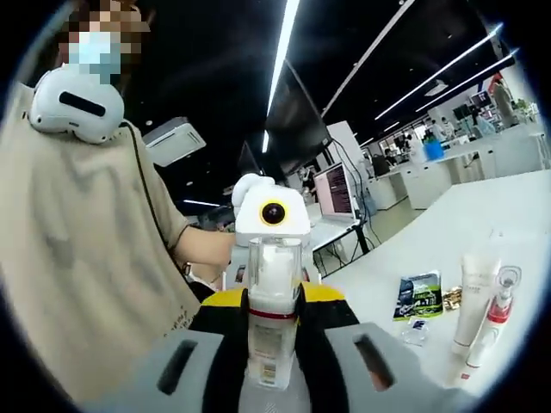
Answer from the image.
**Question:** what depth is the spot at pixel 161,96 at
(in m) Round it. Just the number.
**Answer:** 1.68

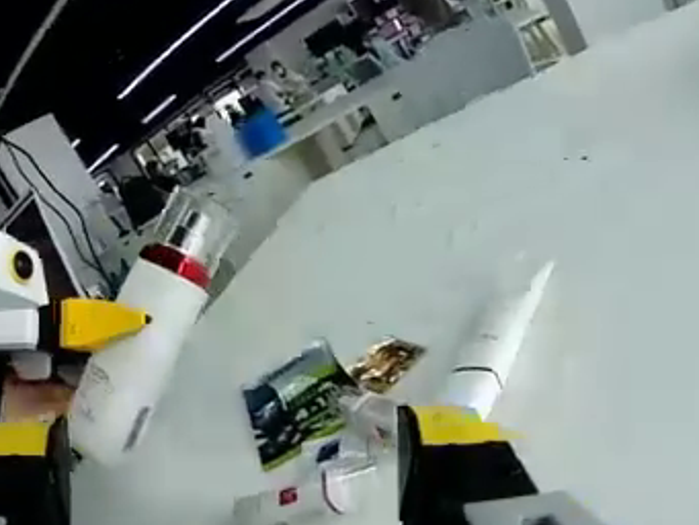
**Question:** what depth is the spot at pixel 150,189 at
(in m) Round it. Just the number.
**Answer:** 3.46

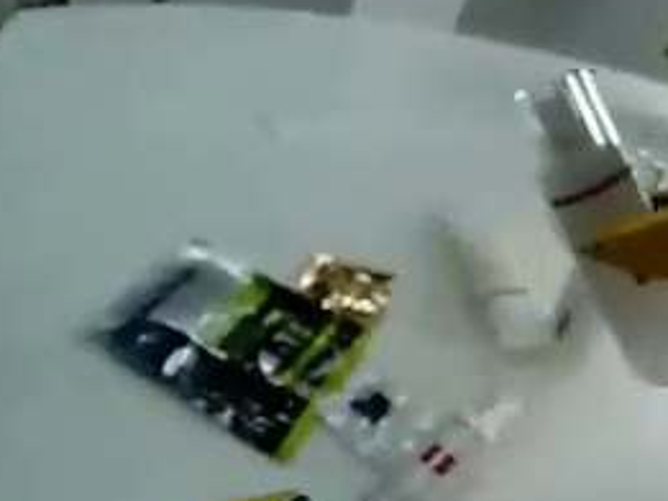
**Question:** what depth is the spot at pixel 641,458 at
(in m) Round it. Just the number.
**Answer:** 0.29

